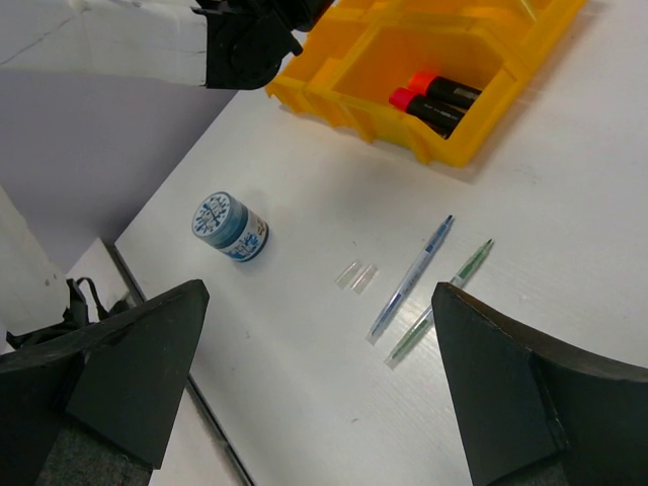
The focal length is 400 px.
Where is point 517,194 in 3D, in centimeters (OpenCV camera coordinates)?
(17.0, -4.2, 36.4)

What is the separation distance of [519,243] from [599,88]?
0.173 metres

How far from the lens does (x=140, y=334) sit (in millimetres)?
101

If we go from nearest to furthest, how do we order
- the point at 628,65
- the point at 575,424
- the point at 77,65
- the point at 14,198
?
the point at 575,424 < the point at 77,65 < the point at 628,65 < the point at 14,198

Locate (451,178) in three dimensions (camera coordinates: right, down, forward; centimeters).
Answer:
(12.2, -6.3, 40.9)

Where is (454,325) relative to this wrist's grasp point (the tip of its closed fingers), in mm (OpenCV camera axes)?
(44, 8, -25)

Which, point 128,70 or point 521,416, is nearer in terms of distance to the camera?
point 521,416

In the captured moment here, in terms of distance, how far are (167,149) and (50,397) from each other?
738 mm

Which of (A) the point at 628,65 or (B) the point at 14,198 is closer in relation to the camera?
(A) the point at 628,65

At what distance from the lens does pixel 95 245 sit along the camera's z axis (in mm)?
712

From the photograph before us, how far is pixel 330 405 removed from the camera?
364 millimetres

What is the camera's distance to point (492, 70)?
1.314 feet

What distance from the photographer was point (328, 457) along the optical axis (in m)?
0.343

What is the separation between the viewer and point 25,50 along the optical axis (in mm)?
262

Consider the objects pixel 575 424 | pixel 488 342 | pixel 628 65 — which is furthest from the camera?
pixel 628 65

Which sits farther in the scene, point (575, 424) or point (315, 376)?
point (315, 376)

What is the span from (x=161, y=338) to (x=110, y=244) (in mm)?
714

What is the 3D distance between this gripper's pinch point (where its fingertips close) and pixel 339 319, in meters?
0.259

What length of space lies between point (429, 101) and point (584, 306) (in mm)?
269

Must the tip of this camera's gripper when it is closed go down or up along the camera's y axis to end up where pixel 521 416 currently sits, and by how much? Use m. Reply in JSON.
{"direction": "down", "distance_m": 0.017}

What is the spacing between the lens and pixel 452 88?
0.441 meters

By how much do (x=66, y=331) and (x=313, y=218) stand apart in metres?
0.299

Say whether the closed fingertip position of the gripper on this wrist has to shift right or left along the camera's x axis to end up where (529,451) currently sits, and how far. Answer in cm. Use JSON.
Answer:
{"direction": "right", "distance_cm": 4.4}

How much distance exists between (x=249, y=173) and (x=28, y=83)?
34.4 centimetres

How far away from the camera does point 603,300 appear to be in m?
0.292

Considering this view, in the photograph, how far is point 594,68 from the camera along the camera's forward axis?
0.383 meters

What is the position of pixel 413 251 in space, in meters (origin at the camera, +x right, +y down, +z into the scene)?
(0.080, 0.011, 0.393)
